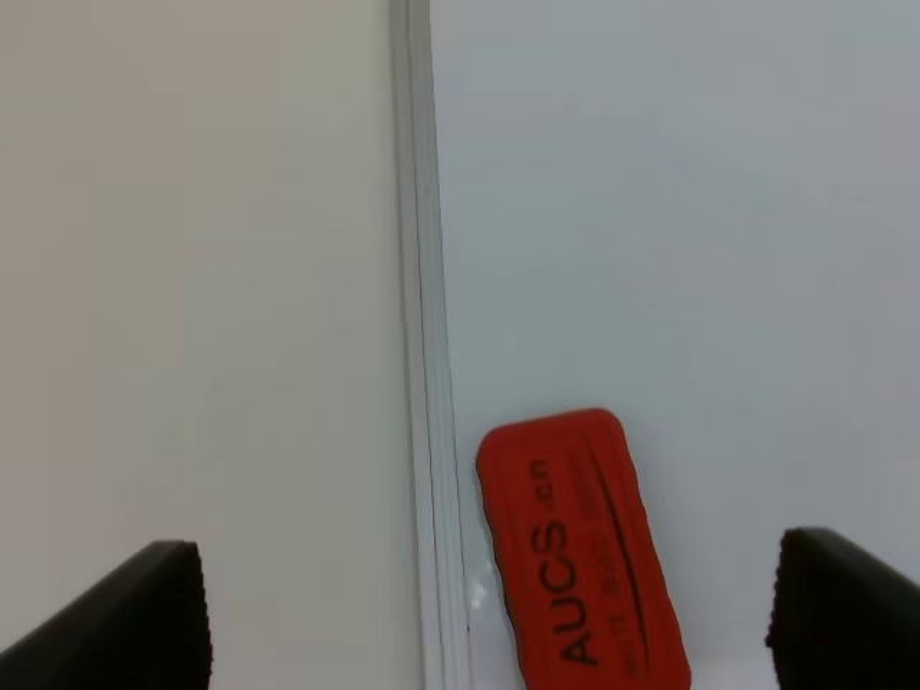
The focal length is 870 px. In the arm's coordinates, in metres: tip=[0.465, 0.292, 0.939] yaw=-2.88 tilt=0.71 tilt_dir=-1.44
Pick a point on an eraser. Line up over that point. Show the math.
Eraser: at (575, 554)
Going straight down, the gripper lands at: (413, 601)
Gap right in the image ≈ 0.055 m
Gap up in the image ≈ 0.014 m
Image right, in the arm's axes = (cos(yaw), sin(yaw)) = (cos(-2.88), sin(-2.88)) = (-0.966, -0.259)
Image up, in the arm's axes = (-sin(yaw), cos(yaw)) = (0.259, -0.966)
Move = gap right * image right + gap up * image up = 0.055 * (-0.966, -0.259) + 0.014 * (0.259, -0.966) = (-0.050, -0.028) m
Goal = tip + move = (0.465, 0.292) + (-0.050, -0.028) = (0.415, 0.264) m
Length of the move = sqrt((-0.050)^2 + (-0.028)^2) = 0.057 m
Already lined up (within 0.02 m)? 0.057 >= 0.02, so no
